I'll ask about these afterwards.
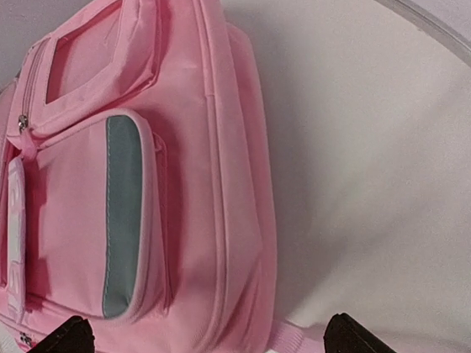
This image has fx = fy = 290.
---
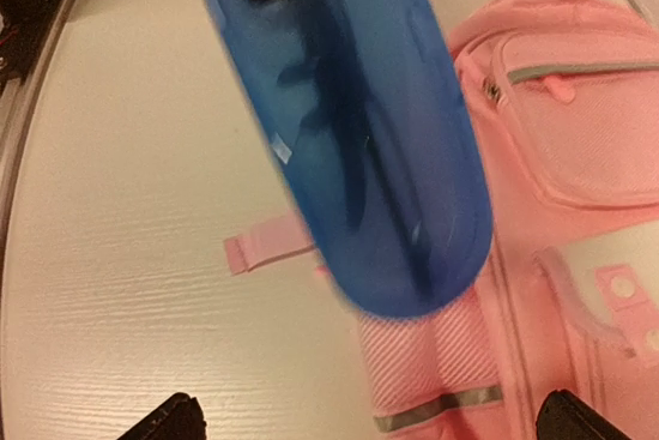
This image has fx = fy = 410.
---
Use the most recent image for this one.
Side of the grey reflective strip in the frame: right.
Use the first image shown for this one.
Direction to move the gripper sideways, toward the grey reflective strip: left.
